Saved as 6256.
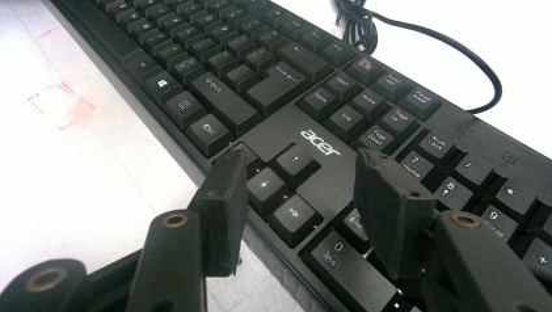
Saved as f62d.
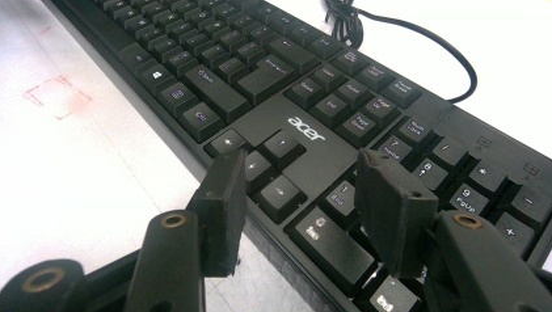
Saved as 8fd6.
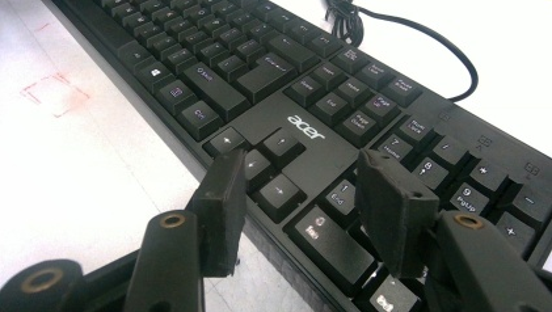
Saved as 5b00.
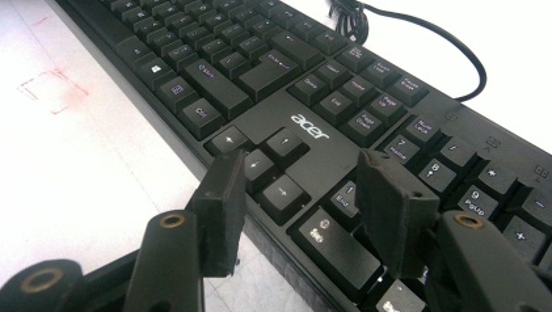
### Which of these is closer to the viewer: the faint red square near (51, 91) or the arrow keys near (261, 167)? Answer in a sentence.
The arrow keys are in front.

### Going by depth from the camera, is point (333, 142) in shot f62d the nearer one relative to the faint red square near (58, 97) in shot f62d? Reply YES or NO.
YES

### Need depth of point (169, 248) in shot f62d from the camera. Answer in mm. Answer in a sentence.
It's roughly 61 millimetres from the lens.

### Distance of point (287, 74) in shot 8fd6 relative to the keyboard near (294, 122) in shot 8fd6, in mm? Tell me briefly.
About 35 millimetres, straight-line.

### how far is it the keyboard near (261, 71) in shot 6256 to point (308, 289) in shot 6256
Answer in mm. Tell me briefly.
About 123 millimetres, straight-line.

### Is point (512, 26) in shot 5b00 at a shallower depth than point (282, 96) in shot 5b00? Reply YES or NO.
NO

